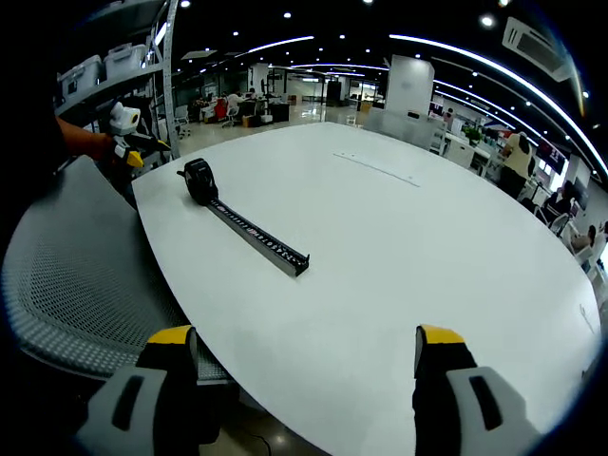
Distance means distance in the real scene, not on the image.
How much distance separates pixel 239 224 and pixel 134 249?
21.3 cm

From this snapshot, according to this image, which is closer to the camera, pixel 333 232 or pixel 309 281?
pixel 309 281

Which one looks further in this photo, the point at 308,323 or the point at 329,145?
the point at 329,145

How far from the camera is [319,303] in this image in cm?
22.8

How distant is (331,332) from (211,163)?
1.874ft

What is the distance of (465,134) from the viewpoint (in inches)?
124.30

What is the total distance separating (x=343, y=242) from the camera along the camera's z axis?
30.8 centimetres

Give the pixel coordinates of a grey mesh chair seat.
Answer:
(76, 285)

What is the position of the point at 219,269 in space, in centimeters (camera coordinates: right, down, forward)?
(-12.0, 4.7, 25.6)

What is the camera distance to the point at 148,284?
22.2 cm

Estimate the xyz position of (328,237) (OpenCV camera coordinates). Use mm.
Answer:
(33, 5, 315)

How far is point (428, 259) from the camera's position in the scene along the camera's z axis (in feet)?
0.944

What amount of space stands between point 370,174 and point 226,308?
481mm

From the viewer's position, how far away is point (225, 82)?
463.8 cm

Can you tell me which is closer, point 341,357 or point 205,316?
point 341,357

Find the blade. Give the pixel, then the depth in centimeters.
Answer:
(259, 239), 28.7 centimeters

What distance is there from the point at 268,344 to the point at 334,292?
0.103 metres

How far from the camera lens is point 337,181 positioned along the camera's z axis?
469 mm

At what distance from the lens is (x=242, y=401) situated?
0.139 meters
